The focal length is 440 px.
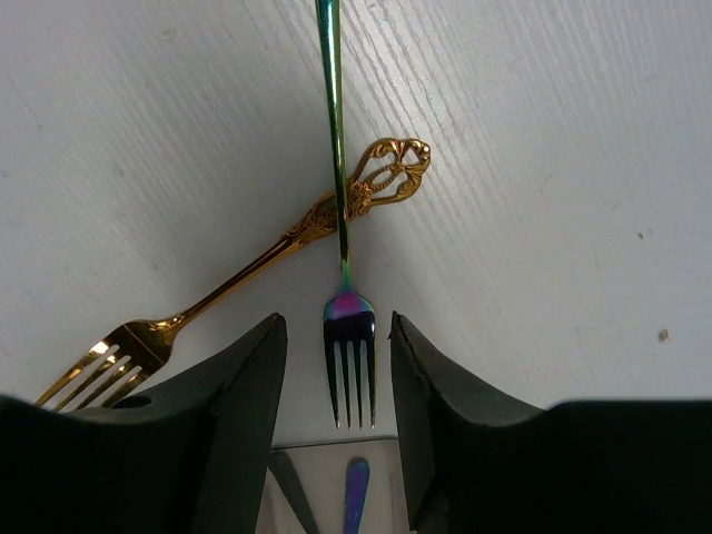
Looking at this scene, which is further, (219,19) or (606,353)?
(606,353)

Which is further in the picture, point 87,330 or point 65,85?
point 87,330

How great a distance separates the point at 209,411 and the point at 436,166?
13.5cm

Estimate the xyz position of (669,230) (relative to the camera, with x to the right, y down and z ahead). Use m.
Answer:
(0.138, -0.019, 0.191)

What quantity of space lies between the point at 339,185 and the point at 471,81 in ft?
0.209

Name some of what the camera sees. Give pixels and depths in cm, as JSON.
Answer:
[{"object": "iridescent fork", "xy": [338, 167], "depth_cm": 17.2}, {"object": "gold fork", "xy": [278, 250], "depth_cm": 18.3}]

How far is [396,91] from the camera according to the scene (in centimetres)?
16.5

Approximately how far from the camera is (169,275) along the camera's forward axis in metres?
0.186

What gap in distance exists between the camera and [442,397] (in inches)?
3.04

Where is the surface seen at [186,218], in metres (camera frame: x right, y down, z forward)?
(-0.070, -0.023, 0.178)

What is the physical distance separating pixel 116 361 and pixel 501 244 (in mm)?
180

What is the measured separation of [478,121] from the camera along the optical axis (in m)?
0.170

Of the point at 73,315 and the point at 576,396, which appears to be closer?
the point at 73,315

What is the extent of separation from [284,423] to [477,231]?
131 mm

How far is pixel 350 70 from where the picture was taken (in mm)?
161

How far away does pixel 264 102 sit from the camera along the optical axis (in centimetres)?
16.3

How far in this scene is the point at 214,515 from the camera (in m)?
0.077

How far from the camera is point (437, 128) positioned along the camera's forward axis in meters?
0.170
